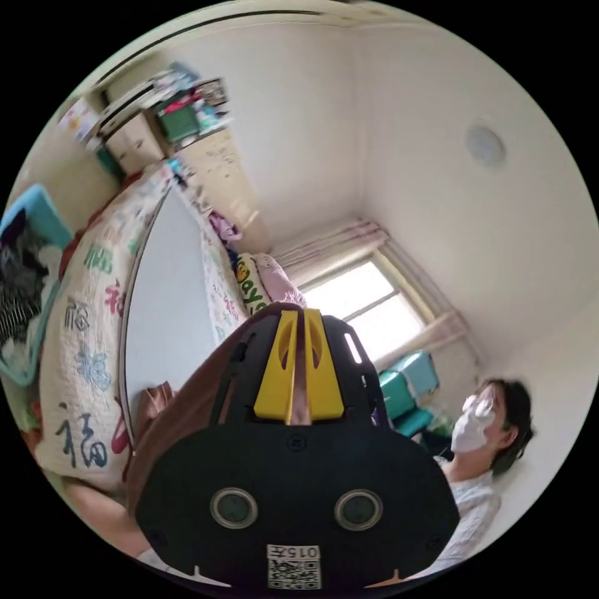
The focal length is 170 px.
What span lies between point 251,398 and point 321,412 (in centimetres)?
2.9

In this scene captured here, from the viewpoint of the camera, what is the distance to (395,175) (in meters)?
1.583

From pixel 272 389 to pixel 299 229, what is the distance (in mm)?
2675

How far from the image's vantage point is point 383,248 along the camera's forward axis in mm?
2353

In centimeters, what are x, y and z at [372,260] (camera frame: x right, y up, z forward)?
(107.5, 69.7, 248.1)

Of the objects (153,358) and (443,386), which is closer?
(153,358)

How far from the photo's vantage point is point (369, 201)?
231.5cm

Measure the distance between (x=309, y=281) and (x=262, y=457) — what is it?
237.7 centimetres

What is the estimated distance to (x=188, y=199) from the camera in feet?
3.326

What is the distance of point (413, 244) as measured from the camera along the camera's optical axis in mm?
1980

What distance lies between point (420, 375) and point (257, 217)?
2.393 meters

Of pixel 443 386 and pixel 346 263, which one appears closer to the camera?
pixel 443 386

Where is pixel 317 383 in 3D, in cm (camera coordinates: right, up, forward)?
(0.7, -3.3, 7.2)

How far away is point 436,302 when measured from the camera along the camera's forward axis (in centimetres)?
187.2

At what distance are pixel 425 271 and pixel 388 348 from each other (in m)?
1.165

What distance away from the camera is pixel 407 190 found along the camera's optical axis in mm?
1577

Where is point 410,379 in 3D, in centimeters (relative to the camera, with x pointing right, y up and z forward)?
(82.0, -54.6, 109.9)

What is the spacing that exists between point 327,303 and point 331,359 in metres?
2.225

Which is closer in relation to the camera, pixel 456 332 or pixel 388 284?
pixel 456 332

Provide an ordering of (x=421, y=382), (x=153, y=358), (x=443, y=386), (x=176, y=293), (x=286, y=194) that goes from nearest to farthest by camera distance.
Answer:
(x=153, y=358), (x=176, y=293), (x=421, y=382), (x=443, y=386), (x=286, y=194)

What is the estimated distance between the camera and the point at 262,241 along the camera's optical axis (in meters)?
2.319

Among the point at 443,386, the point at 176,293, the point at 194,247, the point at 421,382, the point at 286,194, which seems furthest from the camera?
the point at 286,194

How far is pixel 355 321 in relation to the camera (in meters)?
2.125
